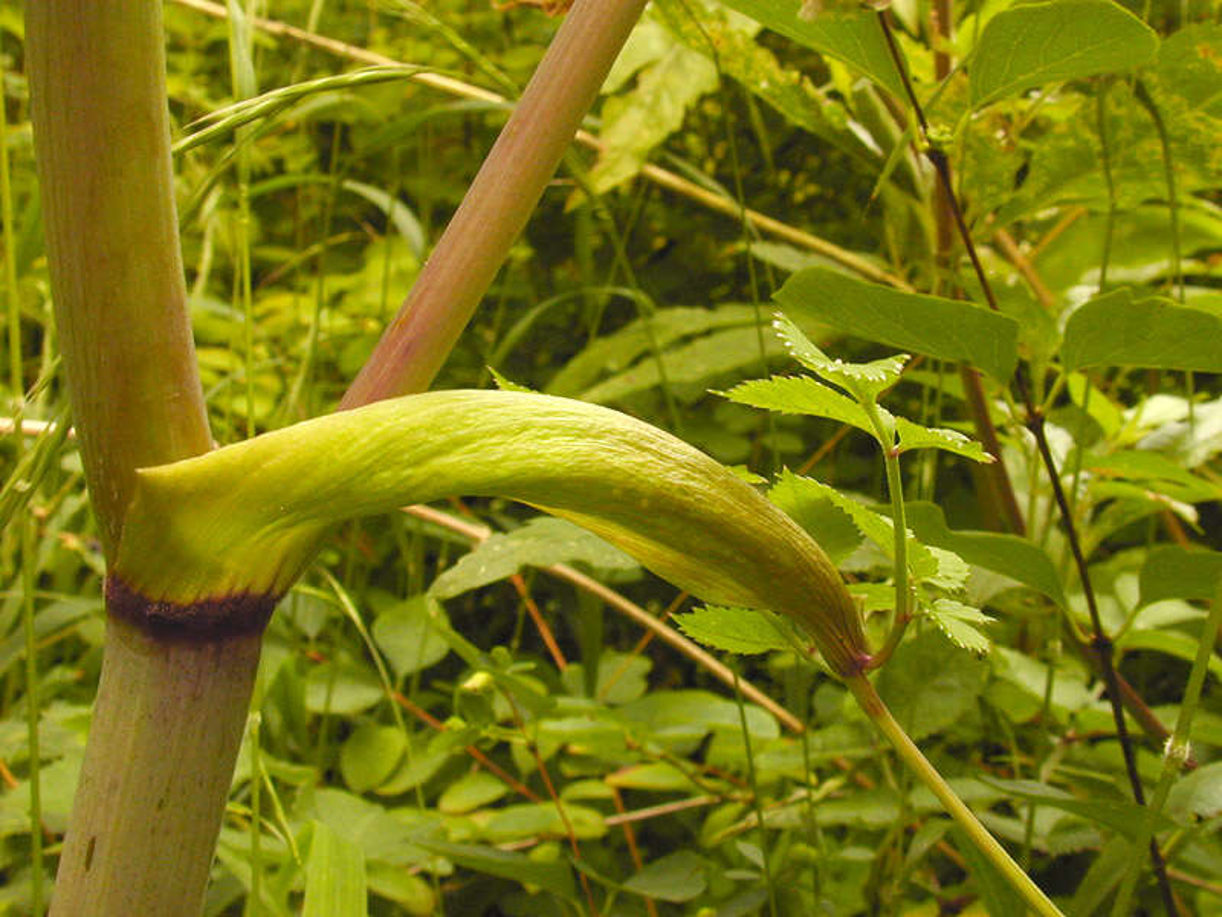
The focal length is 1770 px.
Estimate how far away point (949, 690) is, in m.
0.407
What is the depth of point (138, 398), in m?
0.248
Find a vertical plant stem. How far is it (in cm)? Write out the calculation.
Pixel: (1054, 482)
Endpoints: (883, 11), (1176, 910)
Size in the image = sqrt((1176 - 883)^2 + (910 - 11)^2) = 946 px
True size: about 18.5 cm
Depth = focal length * true size / size in the image = 1770 * 18.5 / 946 = 34.6 cm
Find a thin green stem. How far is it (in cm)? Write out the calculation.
Pixel: (898, 532)
Endpoints: (877, 404), (889, 657)
Size in the image = sqrt((889 - 877)^2 + (657 - 404)^2) = 253 px
True size: about 3.6 cm
Depth = focal length * true size / size in the image = 1770 * 3.6 / 253 = 25.2 cm
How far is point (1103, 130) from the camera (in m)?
0.379
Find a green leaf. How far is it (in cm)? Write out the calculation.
Pixel: (905, 320)
Endpoints: (782, 286), (1015, 350)
Size in the image = sqrt((1015 - 782)^2 + (350 - 286)^2) = 242 px
True size: about 4.1 cm
Depth = focal length * true size / size in the image = 1770 * 4.1 / 242 = 30.0 cm
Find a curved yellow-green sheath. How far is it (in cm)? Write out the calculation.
Pixel: (445, 453)
Endpoints: (133, 502), (805, 532)
Size in the image = sqrt((805 - 133)^2 + (532 - 502)^2) = 673 px
True size: about 9.3 cm
Depth = focal length * true size / size in the image = 1770 * 9.3 / 673 = 24.5 cm
